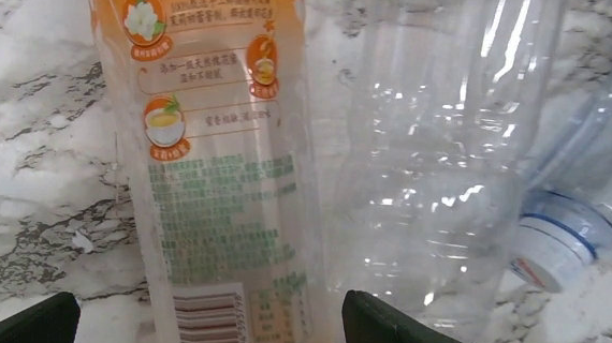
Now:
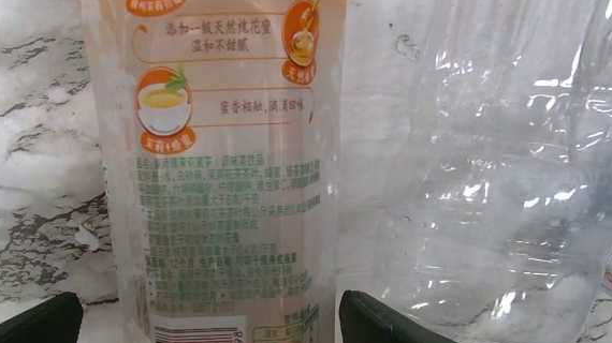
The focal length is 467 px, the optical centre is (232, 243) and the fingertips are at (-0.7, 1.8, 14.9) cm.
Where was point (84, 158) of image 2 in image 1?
[80, 173]
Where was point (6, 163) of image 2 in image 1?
[14, 178]
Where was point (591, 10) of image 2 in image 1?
[472, 50]
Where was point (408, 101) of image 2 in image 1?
[350, 122]
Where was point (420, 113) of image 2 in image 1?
[359, 132]
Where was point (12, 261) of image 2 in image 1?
[18, 262]
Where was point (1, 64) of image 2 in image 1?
[11, 97]
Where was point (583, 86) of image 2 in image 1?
[472, 108]
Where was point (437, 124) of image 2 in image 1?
[374, 141]
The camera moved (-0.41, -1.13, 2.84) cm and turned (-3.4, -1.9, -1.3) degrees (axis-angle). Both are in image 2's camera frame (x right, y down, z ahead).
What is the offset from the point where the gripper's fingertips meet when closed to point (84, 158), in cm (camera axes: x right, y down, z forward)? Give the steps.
In image 1: (80, 173)
Lens distortion: small
With the camera's turn undone = (80, 173) rotated by (3.4, 1.9, 1.3) degrees = (97, 142)
Shift in y = 142 - 158 = -16 px
Pixels from centre = 142 - 243 = -101 px
Depth = (focal length × move down - pixels from centre × move ahead) / shift = (467 × (-1.13) - (-101) × 2.84) / (-16) = (-527.71 - (-286.84)) / (-16) = -240.87 / (-16) = 15.1 cm
Right of the camera = (x - centre x) × depth / focal length = (84 - 232) × 15.1 / 467 = -4.8 cm
Down from the camera = (y - centre y) × depth / focal length = (158 - 243) × 15.1 / 467 = -2.7 cm
From the fingertips = (right, down, depth) - fingertips = (-4.8, -2.7, 15.1) - (-0.7, 1.8, 14.9) = (-4.1, -4.5, 0.2) cm
Between the fingers? no
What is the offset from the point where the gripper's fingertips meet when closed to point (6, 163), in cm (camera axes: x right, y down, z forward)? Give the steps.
In image 1: (14, 178)
Lens distortion: small
With the camera's turn undone = (14, 178) rotated by (3.4, 1.9, 1.3) degrees = (32, 146)
Shift in x = 32 - 6 = 26 px
Pixels from centre = 32 - 232 = -200 px
Depth = (focal length × move right - pixels from centre × move ahead) / shift = (467 × (-0.41) - (-200) × 2.84) / 26 = (-191.47 - (-568)) / 26 = 376.53 / 26 = 14.5 cm
Right of the camera = (x - centre x) × depth / focal length = (6 - 232) × 14.5 / 467 = -7.0 cm
Down from the camera = (y - centre y) × depth / focal length = (163 - 243) × 14.5 / 467 = -2.5 cm
From the fingertips = (right, down, depth) - fingertips = (-7.0, -2.5, 14.5) - (-0.7, 1.8, 14.9) = (-6.3, -4.3, -0.4) cm
Between the fingers? no
